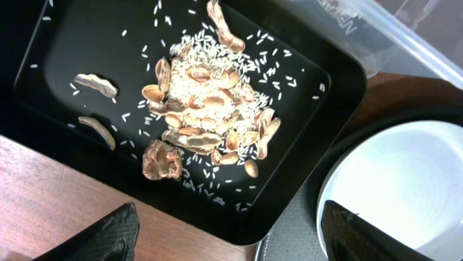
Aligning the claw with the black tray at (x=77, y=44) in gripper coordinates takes 132 mm left and 51 mm up.
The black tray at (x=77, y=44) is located 199 mm from the end effector's fingertips.
